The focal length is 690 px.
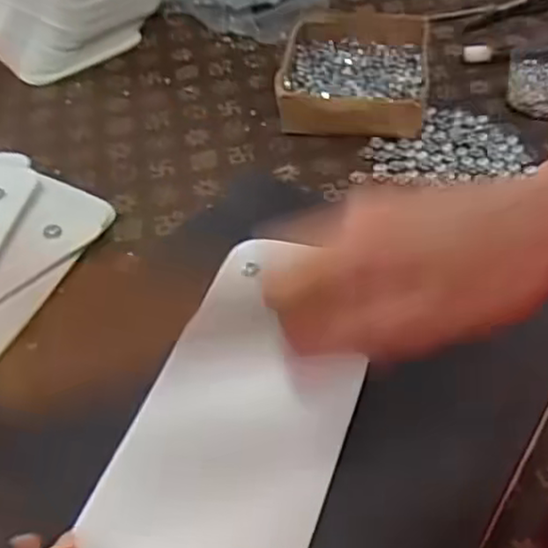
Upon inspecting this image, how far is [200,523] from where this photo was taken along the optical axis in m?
0.371

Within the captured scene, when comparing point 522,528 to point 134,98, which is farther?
point 134,98

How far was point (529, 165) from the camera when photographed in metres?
0.539

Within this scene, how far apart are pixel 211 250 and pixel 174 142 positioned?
12.3 centimetres

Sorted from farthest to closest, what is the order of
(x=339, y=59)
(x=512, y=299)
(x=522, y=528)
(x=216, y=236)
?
(x=339, y=59) → (x=216, y=236) → (x=522, y=528) → (x=512, y=299)

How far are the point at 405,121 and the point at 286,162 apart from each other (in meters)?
0.107

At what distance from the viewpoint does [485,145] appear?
0.557 m

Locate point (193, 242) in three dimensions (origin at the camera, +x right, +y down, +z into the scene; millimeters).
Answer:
(-58, -23, 528)

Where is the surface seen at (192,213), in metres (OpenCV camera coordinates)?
(-0.060, -0.046, 0.545)

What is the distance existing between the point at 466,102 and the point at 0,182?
381 mm

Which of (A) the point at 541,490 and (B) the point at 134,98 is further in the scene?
(B) the point at 134,98

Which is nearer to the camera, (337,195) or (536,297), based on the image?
(536,297)

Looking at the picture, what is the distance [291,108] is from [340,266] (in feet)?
1.183

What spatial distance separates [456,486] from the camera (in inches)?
14.30

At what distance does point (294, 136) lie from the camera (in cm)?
59.1

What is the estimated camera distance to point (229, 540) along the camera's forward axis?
1.201 ft

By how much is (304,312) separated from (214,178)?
1.085ft

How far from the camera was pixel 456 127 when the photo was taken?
57.7cm

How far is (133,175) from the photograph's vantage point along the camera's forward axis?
1.902ft

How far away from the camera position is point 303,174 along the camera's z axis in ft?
1.858

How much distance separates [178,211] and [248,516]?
258 millimetres

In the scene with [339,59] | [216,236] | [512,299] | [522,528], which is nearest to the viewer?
[512,299]

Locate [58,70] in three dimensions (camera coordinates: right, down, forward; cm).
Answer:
(-19.5, -18.8, 67.4)
